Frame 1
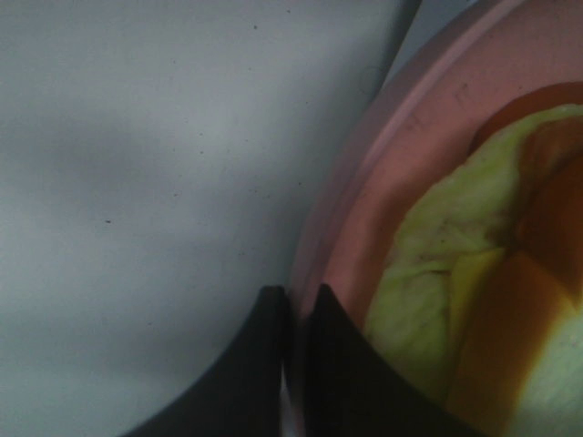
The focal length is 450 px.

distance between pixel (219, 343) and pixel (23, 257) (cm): 9.9
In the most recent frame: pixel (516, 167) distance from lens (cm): 11.7
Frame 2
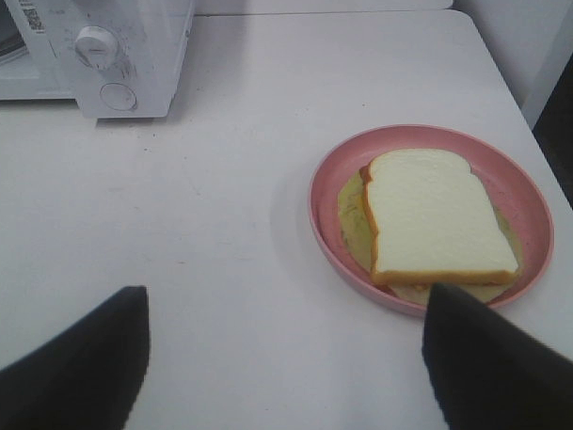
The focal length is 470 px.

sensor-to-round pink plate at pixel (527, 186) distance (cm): 43.6
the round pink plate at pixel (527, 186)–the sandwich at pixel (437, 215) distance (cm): 11.2
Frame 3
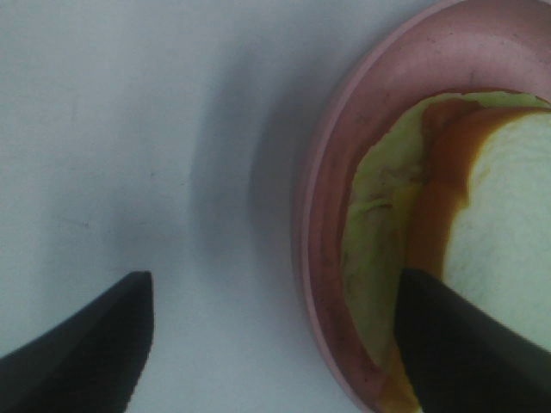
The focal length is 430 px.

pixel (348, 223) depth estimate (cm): 18.4
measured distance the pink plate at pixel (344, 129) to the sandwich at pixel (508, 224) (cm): 7.5
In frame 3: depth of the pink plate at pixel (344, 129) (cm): 18.4
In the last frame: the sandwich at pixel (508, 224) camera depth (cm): 17.3
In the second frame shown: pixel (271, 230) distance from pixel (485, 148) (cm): 22.6
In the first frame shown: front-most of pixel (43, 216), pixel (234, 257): pixel (43, 216)
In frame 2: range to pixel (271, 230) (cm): 44.2
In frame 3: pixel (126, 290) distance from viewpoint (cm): 10.1
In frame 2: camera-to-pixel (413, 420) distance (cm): 33.7
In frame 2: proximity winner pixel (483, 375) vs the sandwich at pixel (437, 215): pixel (483, 375)
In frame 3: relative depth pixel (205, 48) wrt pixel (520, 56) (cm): -4.2
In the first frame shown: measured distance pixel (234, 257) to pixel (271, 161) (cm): 5.0
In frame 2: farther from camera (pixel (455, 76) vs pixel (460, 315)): pixel (455, 76)
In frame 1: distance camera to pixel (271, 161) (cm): 21.2
